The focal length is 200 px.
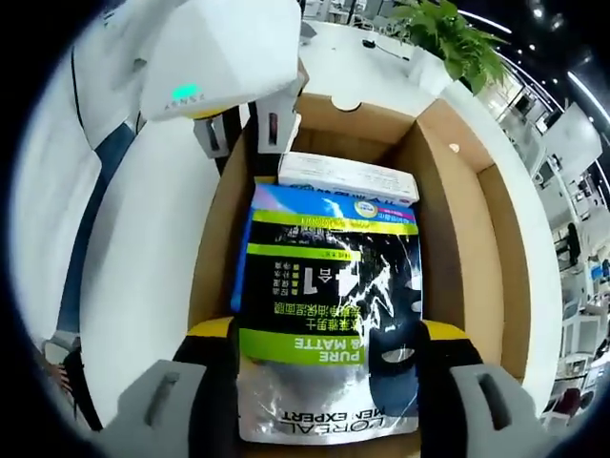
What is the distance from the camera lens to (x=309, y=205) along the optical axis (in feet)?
0.466

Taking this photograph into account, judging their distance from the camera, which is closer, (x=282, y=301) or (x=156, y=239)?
(x=282, y=301)

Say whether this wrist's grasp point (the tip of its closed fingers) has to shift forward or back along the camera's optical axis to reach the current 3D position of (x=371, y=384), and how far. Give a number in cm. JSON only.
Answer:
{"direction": "back", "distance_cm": 3.0}

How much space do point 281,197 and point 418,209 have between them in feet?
0.374

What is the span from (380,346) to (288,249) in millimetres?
86

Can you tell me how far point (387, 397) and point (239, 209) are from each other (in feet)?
0.546

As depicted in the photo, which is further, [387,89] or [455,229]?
[387,89]

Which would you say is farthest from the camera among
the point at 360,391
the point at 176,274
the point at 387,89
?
the point at 387,89

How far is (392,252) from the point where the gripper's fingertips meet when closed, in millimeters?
59

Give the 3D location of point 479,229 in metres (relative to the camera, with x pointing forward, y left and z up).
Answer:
(0.151, -0.160, 0.003)

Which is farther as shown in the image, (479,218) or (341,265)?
(479,218)

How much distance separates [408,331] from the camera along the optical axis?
4.45 inches

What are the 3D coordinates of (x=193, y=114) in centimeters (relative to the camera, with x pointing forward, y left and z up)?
(5.5, 4.7, 4.4)

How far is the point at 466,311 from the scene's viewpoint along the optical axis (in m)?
0.098

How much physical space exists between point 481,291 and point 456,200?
7.9 centimetres

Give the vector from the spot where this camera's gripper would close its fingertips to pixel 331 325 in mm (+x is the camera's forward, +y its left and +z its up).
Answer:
(-15, 3, -1)

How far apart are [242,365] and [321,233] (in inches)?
4.00

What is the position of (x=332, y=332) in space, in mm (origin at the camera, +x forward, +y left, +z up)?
(111, -9, -60)

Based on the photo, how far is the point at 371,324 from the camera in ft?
0.376

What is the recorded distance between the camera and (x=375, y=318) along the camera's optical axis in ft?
0.383

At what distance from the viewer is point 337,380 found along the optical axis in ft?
0.325

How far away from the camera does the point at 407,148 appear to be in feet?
0.580

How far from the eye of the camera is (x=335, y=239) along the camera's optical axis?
0.134m

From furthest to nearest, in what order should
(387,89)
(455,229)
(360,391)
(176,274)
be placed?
(387,89), (176,274), (455,229), (360,391)

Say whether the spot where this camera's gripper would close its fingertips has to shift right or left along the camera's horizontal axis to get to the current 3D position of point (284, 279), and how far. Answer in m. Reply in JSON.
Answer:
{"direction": "left", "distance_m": 0.032}

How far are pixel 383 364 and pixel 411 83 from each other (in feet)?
2.143

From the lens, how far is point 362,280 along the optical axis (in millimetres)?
126
